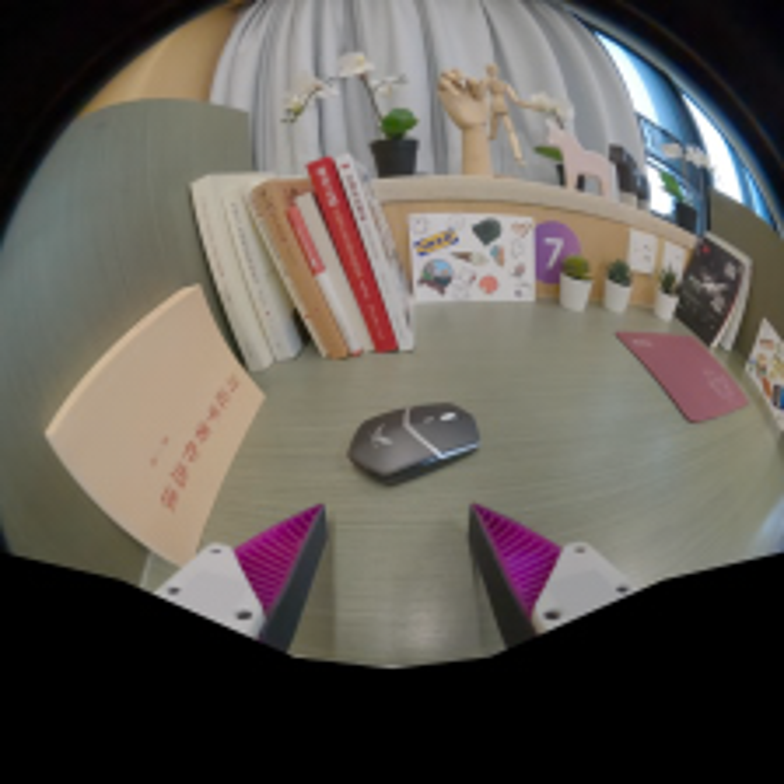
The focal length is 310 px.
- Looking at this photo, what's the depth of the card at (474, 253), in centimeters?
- 45.0 cm
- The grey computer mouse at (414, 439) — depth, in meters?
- 0.227 m
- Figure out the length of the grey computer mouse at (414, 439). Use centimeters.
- 10.0 cm
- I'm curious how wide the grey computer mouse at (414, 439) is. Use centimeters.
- 5.3 cm
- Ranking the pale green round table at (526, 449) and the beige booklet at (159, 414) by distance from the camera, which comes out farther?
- The pale green round table
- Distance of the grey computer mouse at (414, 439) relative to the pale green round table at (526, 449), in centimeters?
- 9.9 cm
